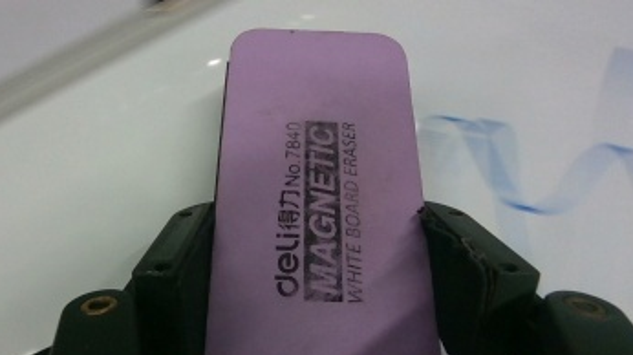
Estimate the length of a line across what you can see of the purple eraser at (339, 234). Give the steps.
Physical span ≈ 4.4 cm
Opposite edges: (214, 234), (421, 234)
Span in pixels = 421 − 214 = 207 px
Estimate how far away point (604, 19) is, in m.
0.149
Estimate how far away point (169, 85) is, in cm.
14.8
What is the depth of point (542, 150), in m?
0.130
